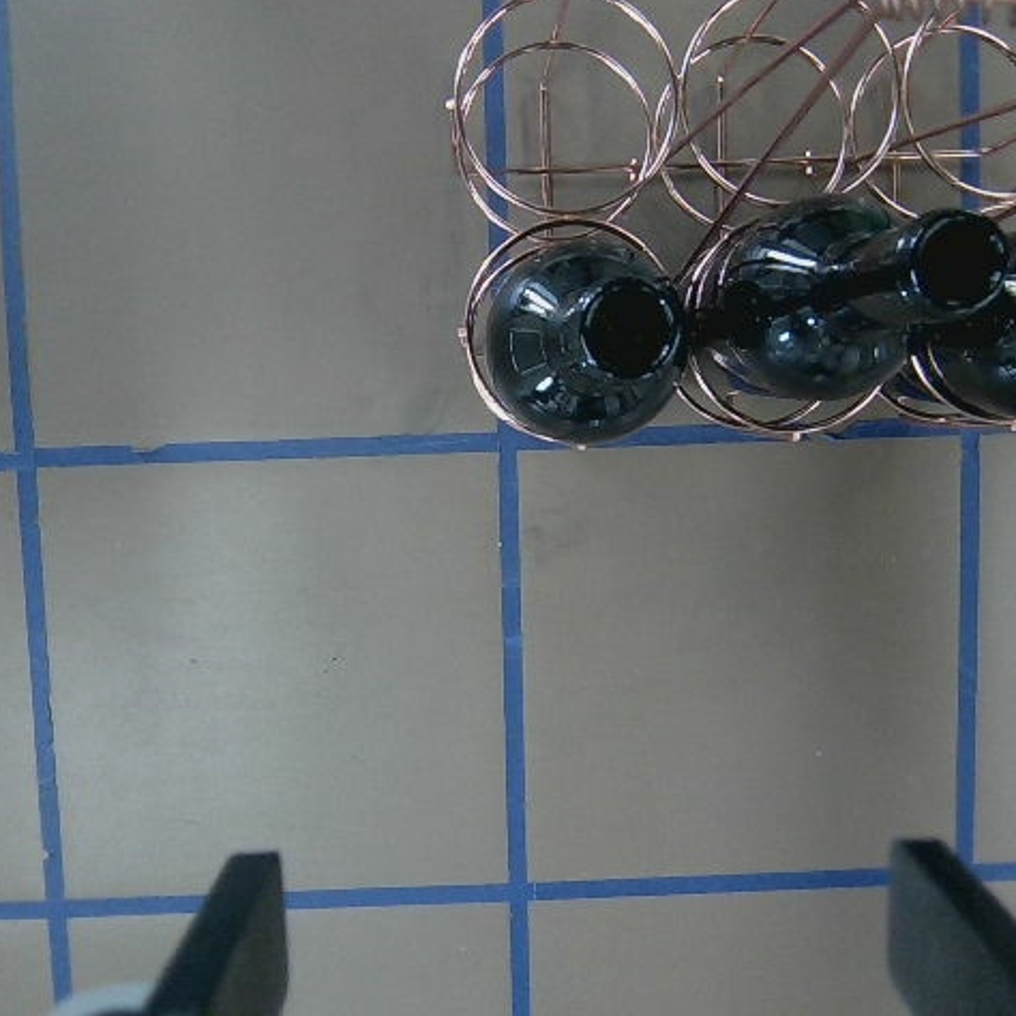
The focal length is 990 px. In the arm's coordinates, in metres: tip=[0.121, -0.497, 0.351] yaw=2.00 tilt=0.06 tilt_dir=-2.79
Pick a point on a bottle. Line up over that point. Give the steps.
Bottle: at (809, 303)
Going straight down, the gripper lands at: (529, 590)
Gap right in the picture ≈ 0.087 m
Gap up in the picture ≈ 0.116 m
Picture right, in the arm's axes = (cos(yaw), sin(yaw)) = (cos(2.00), sin(2.00)) = (-0.416, 0.909)
Picture up, in the arm's axes = (-sin(yaw), cos(yaw)) = (-0.909, -0.416)
Move = gap right × picture right + gap up × picture up = 0.087 × (-0.416, 0.909) + 0.116 × (-0.909, -0.416) = (-0.142, 0.031) m
New position = tip + move = (0.121, -0.497) + (-0.142, 0.031) = (-0.021, -0.466) m
Distance to move = √((-0.142)² + 0.031²) = 0.145 m
Already lined up (within 0.02 m)? 0.145 ≥ 0.02, so no
